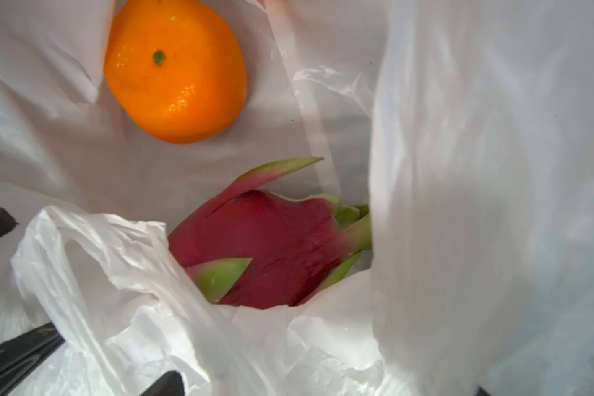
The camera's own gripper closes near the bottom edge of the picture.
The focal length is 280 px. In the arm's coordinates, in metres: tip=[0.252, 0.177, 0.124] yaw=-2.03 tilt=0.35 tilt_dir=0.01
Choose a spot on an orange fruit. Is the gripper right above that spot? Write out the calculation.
Orange fruit: at (176, 75)
Spot straight below the gripper: (336, 275)
Offset right in the image ~ -0.079 m
Offset up in the image ~ 0.113 m
Image right, in the arm's axes = (cos(yaw), sin(yaw)) = (cos(-2.03), sin(-2.03)) = (-0.443, -0.896)
Image up, in the arm's axes = (-sin(yaw), cos(yaw)) = (0.896, -0.443)
Move = offset right * image right + offset up * image up = -0.079 * (-0.443, -0.896) + 0.113 * (0.896, -0.443) = (0.136, 0.021) m
New position = tip + move = (0.252, 0.177) + (0.136, 0.021) = (0.388, 0.198) m
Length of the move = sqrt(0.136**2 + 0.021**2) = 0.138 m
Lined up (within 0.02 m)? 0.138 >= 0.02, so no
